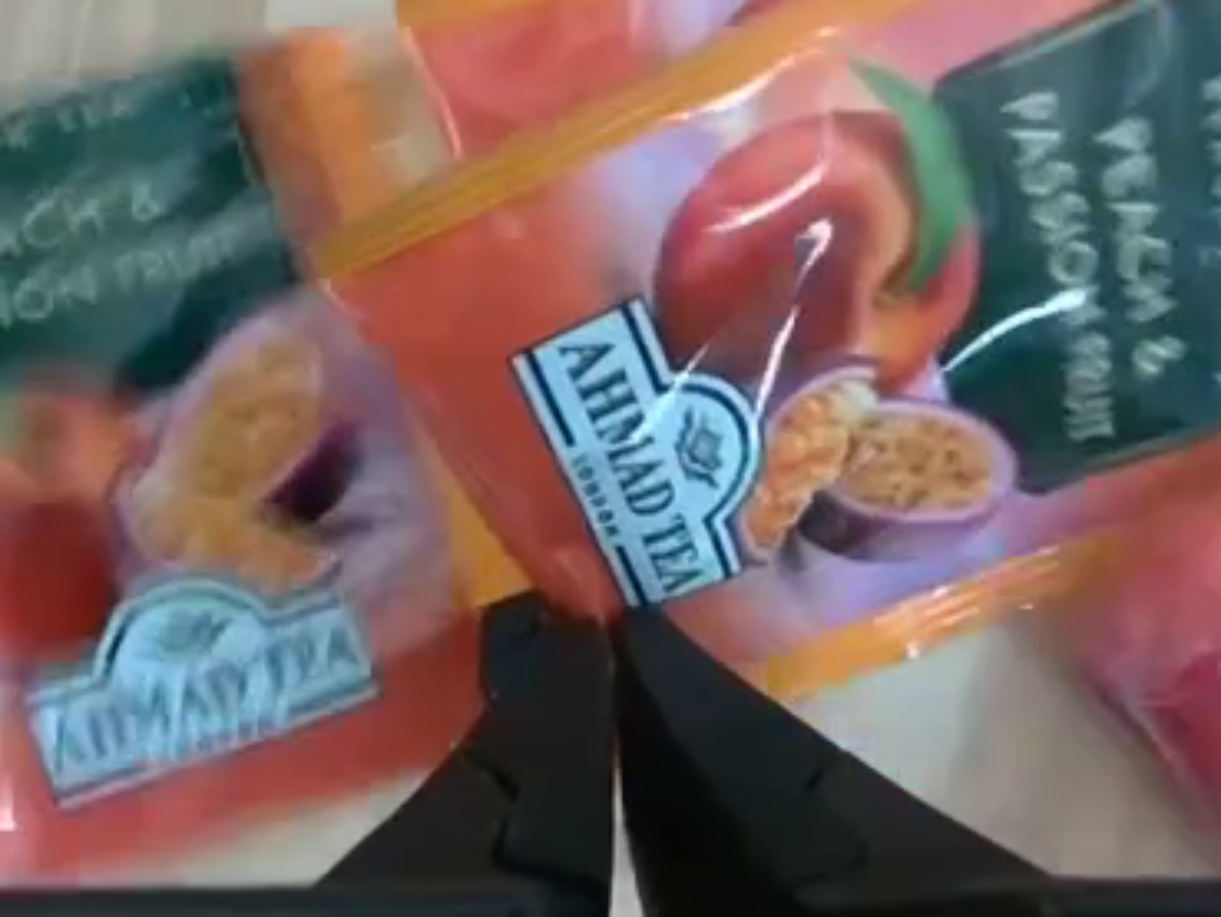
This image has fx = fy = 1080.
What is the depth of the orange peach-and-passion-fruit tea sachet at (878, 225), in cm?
10.4
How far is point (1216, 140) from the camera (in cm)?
10.0
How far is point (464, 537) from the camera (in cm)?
10.6
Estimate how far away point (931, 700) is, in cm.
10.8
